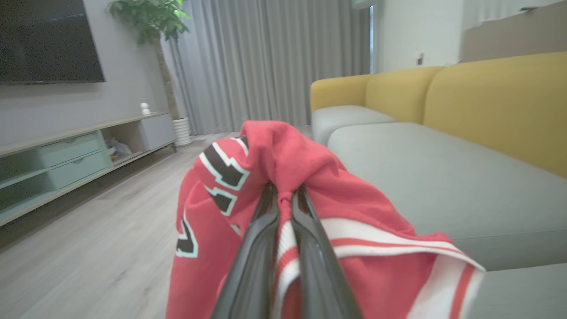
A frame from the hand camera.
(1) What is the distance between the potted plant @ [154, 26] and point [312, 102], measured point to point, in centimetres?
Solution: Roughly 209.7 centimetres.
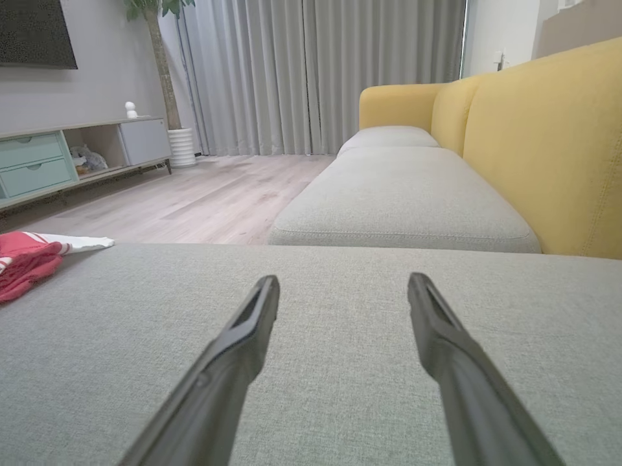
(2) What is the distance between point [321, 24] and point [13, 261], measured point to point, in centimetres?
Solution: Roughly 361.5 centimetres.
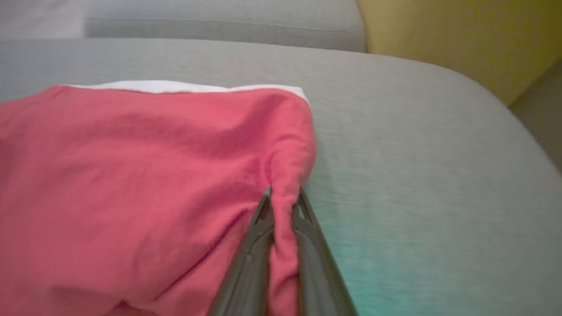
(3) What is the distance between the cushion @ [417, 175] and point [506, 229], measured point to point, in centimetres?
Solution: Roughly 7.2 centimetres.
